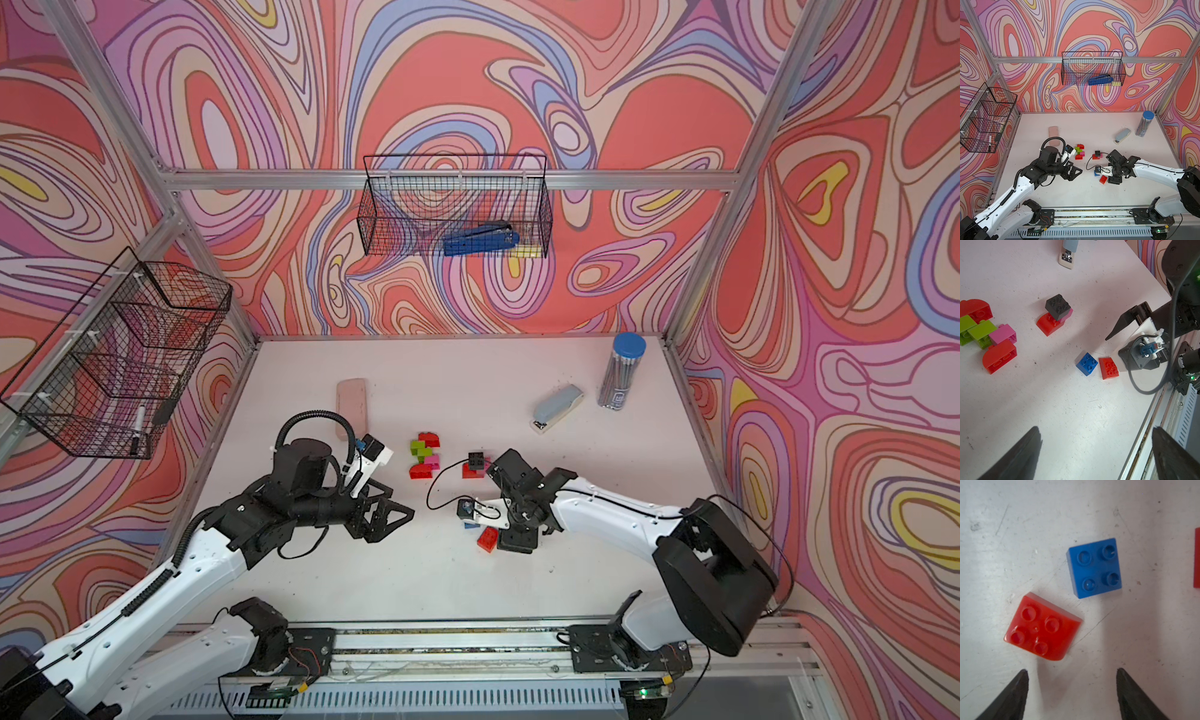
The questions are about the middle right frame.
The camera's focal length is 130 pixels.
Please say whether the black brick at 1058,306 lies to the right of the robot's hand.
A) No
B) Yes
A
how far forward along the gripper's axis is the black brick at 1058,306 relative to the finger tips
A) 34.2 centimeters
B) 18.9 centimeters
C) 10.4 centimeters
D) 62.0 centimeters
B
